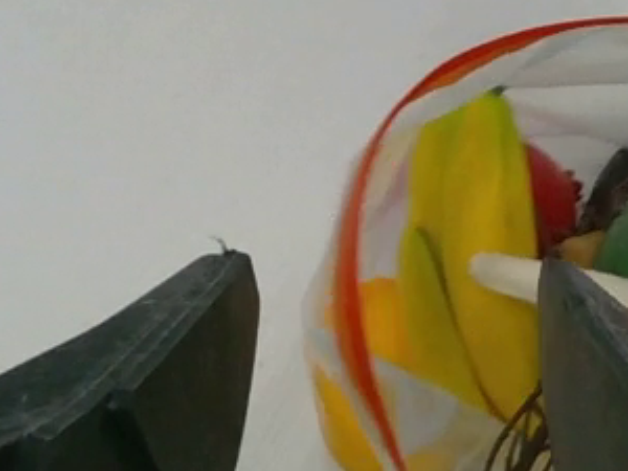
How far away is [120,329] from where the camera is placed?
0.365ft

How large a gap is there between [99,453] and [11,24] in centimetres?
54.4

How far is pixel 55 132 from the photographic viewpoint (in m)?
0.550

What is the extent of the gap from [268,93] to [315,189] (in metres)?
0.067

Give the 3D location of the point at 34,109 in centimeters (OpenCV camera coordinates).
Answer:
(-16.4, -7.6, 55.9)

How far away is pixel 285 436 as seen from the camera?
0.456 m

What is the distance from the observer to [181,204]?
1.679 feet

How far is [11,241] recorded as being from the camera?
0.536m

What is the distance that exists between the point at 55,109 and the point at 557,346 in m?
0.476

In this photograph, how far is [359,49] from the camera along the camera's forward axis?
0.508 metres

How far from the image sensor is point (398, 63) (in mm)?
498

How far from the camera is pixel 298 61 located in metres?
0.516

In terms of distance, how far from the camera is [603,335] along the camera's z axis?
0.102 metres

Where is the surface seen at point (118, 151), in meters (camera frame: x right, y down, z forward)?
(-0.110, -0.049, 0.534)

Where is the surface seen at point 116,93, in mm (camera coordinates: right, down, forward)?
(-114, -85, 546)

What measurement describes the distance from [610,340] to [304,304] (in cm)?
36.3
